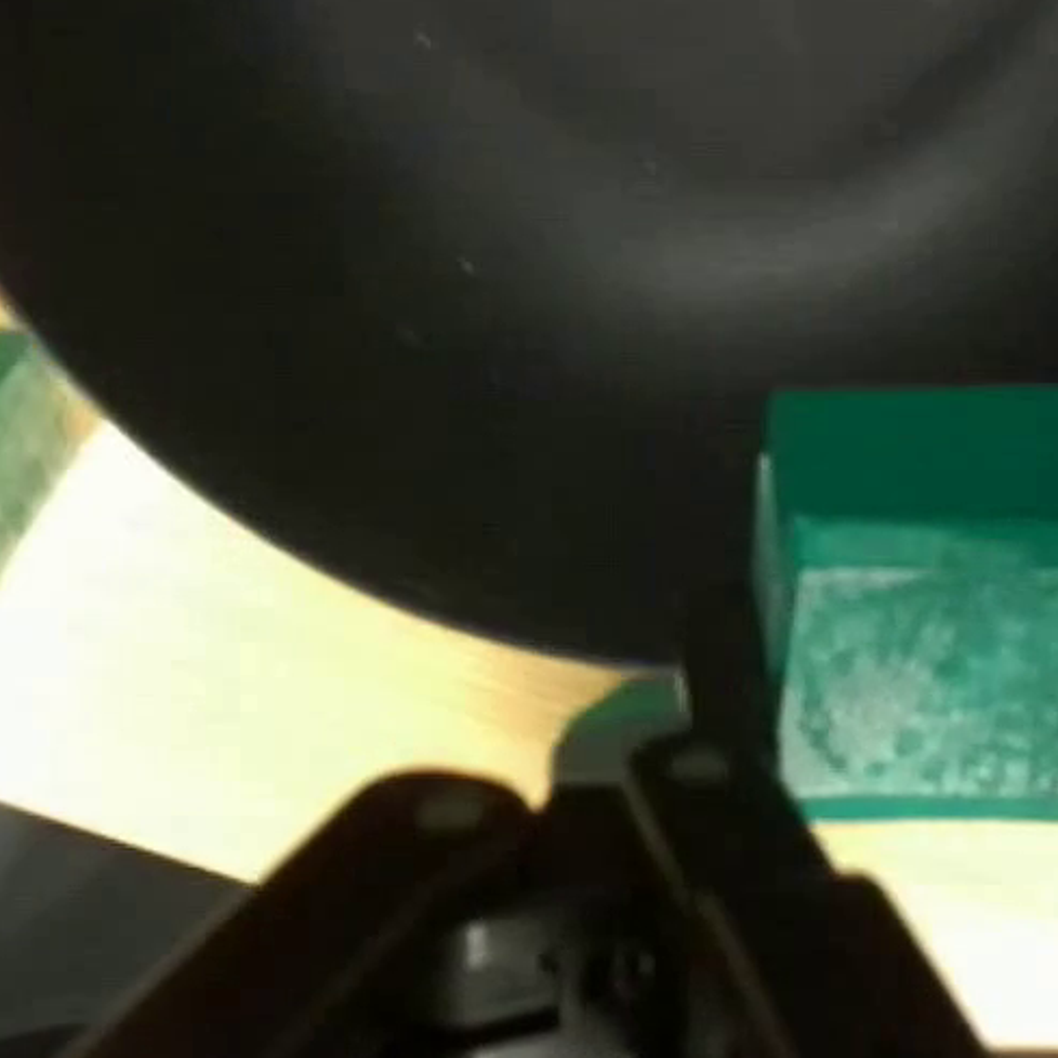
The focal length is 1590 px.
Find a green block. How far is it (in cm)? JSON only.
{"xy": [959, 602], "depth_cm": 13.1}
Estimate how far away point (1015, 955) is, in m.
0.353
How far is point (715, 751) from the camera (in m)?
0.128
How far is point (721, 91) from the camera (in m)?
0.216
